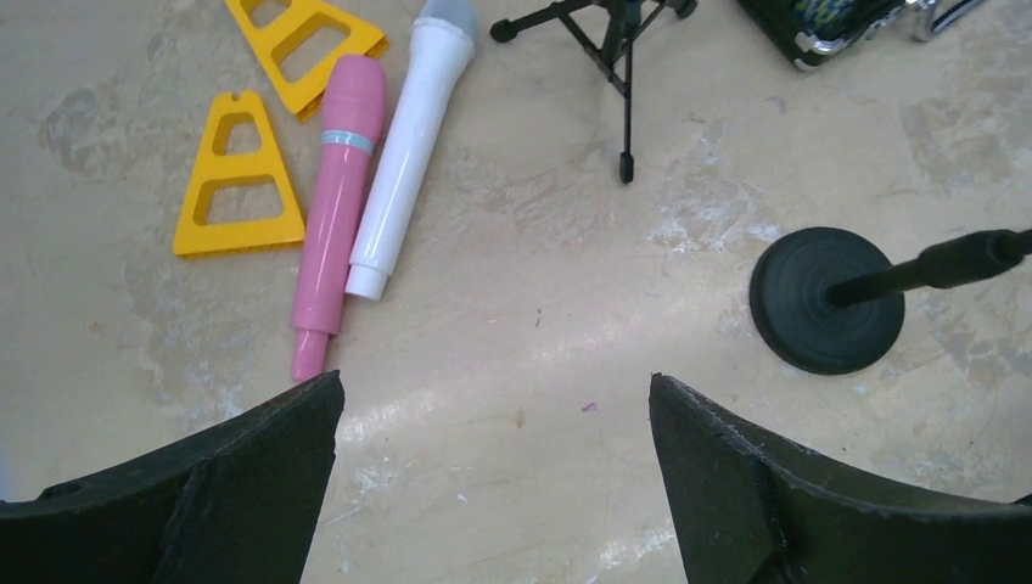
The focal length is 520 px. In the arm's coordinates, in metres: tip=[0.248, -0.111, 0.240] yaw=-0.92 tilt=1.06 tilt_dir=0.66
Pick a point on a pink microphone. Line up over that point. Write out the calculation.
Pink microphone: at (355, 88)
Spot straight below the gripper: (508, 400)
Offset right in the picture ≈ -0.110 m
Offset up in the picture ≈ 0.215 m
Picture right, in the arm's axes = (cos(yaw), sin(yaw)) = (cos(-0.92), sin(-0.92)) = (0.606, -0.796)
Picture up, in the arm's axes = (-sin(yaw), cos(yaw)) = (0.796, 0.606)
Move = offset right * picture right + offset up * picture up = -0.110 * (0.606, -0.796) + 0.215 * (0.796, 0.606) = (0.104, 0.218) m
New position = tip + move = (0.248, -0.111) + (0.104, 0.218) = (0.352, 0.107) m
Length of the move = sqrt(0.104^2 + 0.218^2) = 0.242 m
Lined up already (within 0.02 m)? 0.242 >= 0.02, so no
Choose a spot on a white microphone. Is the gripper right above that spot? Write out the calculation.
White microphone: at (446, 27)
Spot straight below the gripper: (508, 400)
Offset right in the picture ≈ -0.048 m
Offset up in the picture ≈ 0.260 m
Picture right, in the arm's axes = (cos(yaw), sin(yaw)) = (cos(-0.92), sin(-0.92)) = (0.606, -0.796)
Picture up, in the arm's axes = (-sin(yaw), cos(yaw)) = (0.796, 0.606)
Move = offset right * picture right + offset up * picture up = -0.048 * (0.606, -0.796) + 0.260 * (0.796, 0.606) = (0.178, 0.196) m
New position = tip + move = (0.248, -0.111) + (0.178, 0.196) = (0.426, 0.085) m
Length of the move = sqrt(0.178^2 + 0.196^2) = 0.265 m
Lined up (within 0.02 m)? 0.265 >= 0.02, so no
